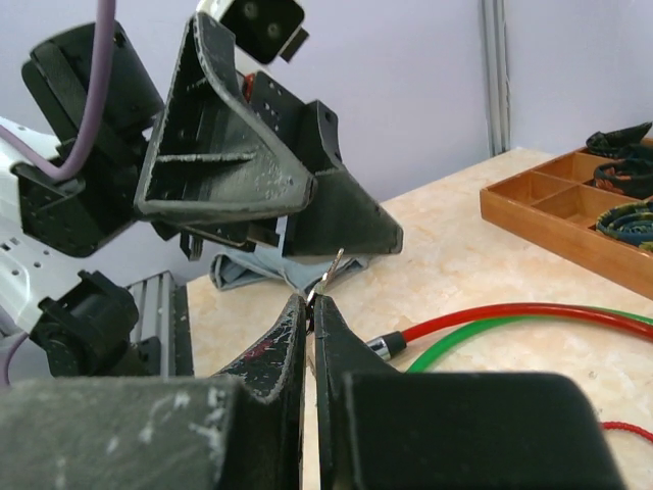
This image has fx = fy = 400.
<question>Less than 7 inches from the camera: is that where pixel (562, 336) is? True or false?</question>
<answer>False</answer>
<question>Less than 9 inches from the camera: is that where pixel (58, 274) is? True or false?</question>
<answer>False</answer>
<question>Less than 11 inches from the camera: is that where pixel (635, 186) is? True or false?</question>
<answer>False</answer>
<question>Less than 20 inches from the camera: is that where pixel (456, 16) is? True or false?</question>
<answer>False</answer>
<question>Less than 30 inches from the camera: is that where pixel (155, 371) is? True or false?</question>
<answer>True</answer>
